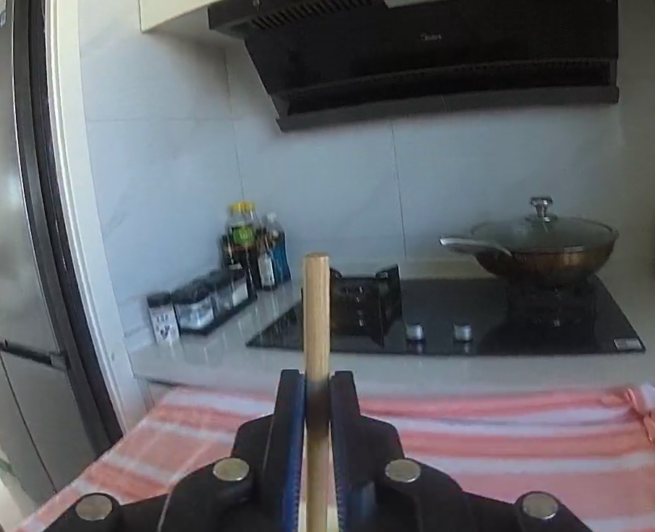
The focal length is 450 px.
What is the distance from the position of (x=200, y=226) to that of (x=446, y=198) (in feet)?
2.131

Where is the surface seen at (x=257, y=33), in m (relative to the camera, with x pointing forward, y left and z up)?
(0.937, 0.162, 0.547)

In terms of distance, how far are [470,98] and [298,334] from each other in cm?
66.6

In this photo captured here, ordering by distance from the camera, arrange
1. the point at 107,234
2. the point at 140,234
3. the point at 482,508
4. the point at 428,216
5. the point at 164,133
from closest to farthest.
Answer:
the point at 482,508 → the point at 107,234 → the point at 140,234 → the point at 164,133 → the point at 428,216

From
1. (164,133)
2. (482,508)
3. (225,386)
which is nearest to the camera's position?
(482,508)

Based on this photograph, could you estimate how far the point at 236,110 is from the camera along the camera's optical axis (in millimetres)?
1272

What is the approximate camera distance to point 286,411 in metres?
0.102

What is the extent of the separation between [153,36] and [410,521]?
1.142 m

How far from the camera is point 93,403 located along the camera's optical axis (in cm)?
87.1

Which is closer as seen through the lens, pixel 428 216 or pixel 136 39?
pixel 136 39

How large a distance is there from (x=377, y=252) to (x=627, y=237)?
69.7cm

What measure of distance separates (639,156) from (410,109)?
0.615 m

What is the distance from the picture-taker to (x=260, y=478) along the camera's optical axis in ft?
0.258

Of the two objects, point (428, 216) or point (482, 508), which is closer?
point (482, 508)

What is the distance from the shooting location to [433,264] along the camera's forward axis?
118.0 centimetres

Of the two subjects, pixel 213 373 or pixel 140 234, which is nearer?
pixel 213 373

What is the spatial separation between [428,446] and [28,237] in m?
0.907

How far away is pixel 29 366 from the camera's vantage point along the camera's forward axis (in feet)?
3.250

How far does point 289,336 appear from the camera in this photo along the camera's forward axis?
34.89 inches

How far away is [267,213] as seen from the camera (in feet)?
4.240

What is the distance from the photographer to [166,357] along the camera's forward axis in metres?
0.863

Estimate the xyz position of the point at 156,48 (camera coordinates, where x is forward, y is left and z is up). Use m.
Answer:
(0.944, 0.417, 0.535)

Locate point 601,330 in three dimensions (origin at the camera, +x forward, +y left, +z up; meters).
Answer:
(0.698, -0.501, -0.118)
